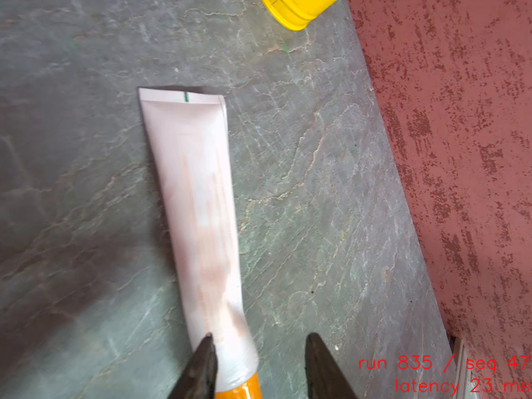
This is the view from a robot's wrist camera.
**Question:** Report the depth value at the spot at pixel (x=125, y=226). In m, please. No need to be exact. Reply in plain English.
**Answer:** I'd estimate 0.13 m.

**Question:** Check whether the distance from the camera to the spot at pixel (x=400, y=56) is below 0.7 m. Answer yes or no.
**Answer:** yes

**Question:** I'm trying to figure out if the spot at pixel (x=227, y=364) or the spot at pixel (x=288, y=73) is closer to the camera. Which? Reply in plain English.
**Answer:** The spot at pixel (x=227, y=364) is in front.

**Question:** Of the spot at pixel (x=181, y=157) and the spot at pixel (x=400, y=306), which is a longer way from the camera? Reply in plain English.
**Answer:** The spot at pixel (x=400, y=306) is more distant.

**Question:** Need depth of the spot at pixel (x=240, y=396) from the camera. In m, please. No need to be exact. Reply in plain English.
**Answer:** About 0.12 m.

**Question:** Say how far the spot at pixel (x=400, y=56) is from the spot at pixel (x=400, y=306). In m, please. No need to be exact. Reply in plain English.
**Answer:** Just about 0.35 m.

